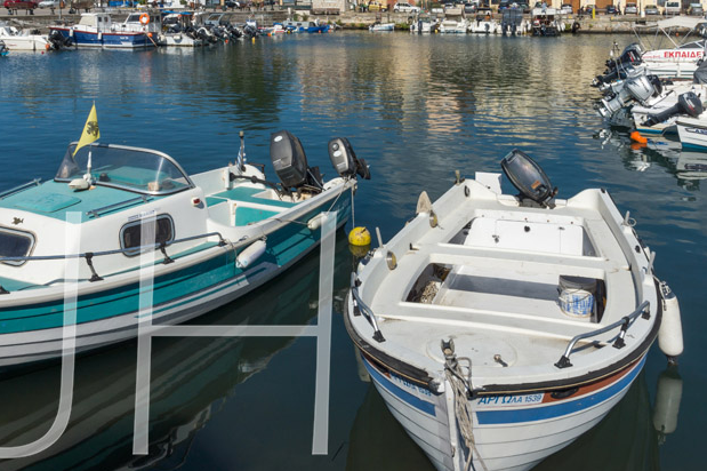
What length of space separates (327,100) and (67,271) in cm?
2291

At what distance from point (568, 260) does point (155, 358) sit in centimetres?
507

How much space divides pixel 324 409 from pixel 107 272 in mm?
2986

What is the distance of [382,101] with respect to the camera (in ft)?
97.7

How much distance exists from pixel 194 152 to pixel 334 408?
1349 cm

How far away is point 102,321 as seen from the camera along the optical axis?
8.22 meters

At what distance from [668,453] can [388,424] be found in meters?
2.72

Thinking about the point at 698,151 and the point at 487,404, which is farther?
the point at 698,151

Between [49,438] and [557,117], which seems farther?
[557,117]

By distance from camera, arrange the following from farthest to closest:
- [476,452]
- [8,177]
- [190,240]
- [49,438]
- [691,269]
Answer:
[8,177]
[691,269]
[190,240]
[49,438]
[476,452]

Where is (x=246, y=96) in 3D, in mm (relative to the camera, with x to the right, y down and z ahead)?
(-4694, -6066, 31116)

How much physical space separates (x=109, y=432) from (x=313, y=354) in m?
2.68

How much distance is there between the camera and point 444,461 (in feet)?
19.6

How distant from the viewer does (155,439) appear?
7.49 meters

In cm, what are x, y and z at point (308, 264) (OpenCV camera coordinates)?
(-74, 48, 1195)

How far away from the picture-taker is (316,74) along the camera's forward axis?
39.6m

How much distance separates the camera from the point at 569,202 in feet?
35.4

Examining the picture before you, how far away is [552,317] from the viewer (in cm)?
760

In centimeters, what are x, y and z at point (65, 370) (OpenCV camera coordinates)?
(-330, 155, 831)

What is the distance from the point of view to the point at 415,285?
323 inches

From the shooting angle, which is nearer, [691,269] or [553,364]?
[553,364]

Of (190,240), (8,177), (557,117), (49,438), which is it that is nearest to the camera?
(49,438)

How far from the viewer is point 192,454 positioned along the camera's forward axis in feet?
23.7
